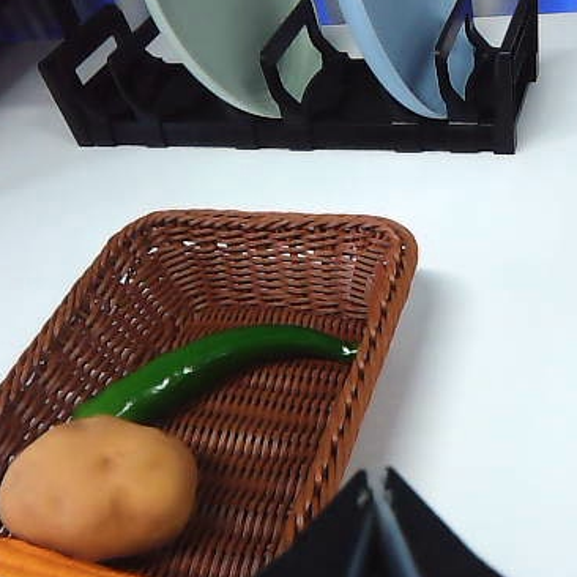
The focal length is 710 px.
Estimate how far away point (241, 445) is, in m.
0.390
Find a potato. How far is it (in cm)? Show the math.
Location: (103, 487)
Opposite edges: (11, 463), (189, 513)
Apparent size = √((189 − 11)² + (513 − 463)²) = 185 px
Real size ≈ 8.5 cm
Distance = focal length × real size / apparent size = 710 × 8.5 / 185 = 32.6 cm
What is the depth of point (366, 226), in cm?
41.7
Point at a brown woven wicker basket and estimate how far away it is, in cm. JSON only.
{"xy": [183, 275], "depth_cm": 47.1}
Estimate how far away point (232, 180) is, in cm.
60.6
